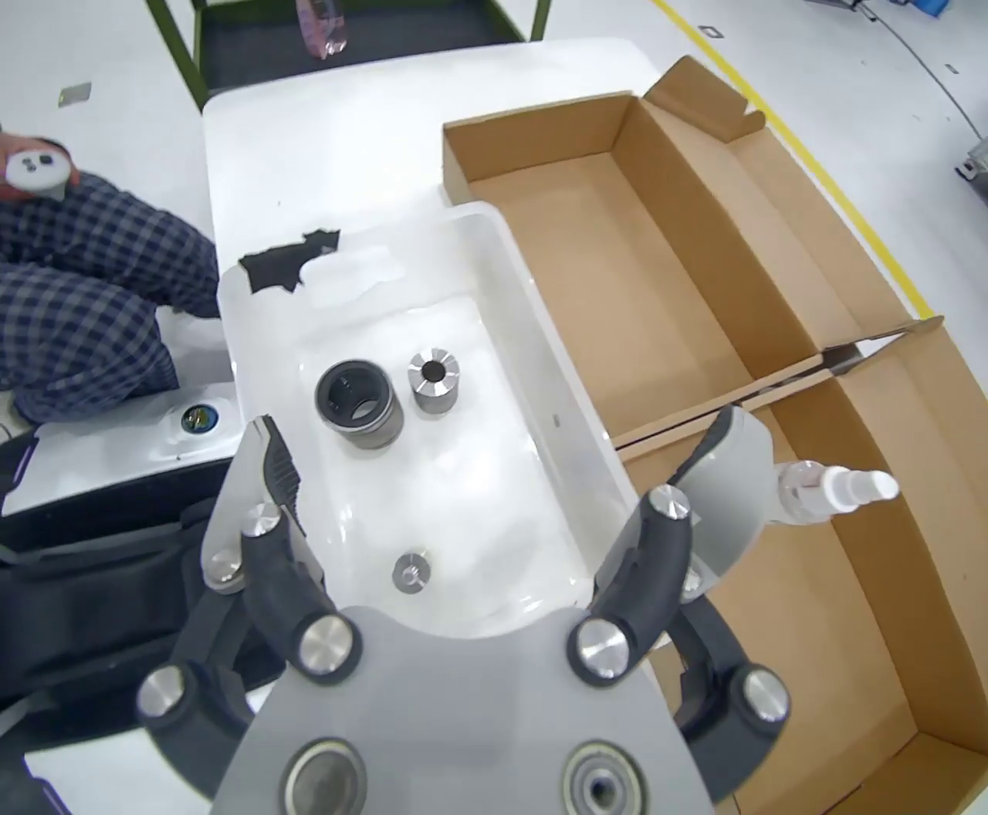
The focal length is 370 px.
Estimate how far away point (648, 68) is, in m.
0.484
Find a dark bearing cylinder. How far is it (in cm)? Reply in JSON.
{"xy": [355, 394], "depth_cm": 28.2}
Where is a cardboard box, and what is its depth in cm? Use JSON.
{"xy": [698, 275], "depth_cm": 35.9}
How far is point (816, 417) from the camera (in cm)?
29.0
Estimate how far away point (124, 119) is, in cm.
115.7
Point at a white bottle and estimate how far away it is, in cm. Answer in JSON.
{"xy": [811, 493], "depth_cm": 19.8}
